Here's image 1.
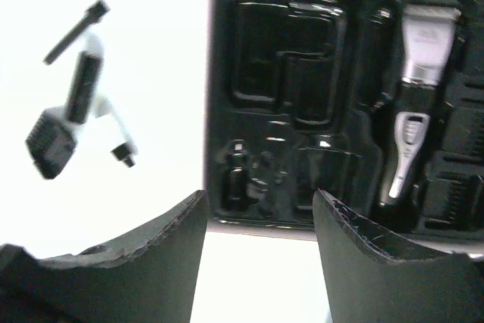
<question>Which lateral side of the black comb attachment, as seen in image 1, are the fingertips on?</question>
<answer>left</answer>
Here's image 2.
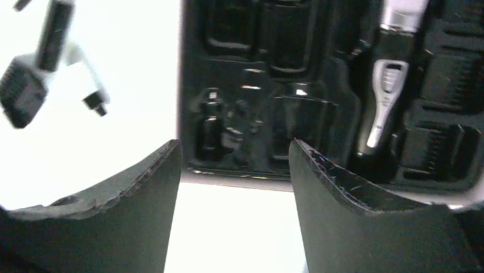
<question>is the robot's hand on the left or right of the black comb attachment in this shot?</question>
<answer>left</answer>
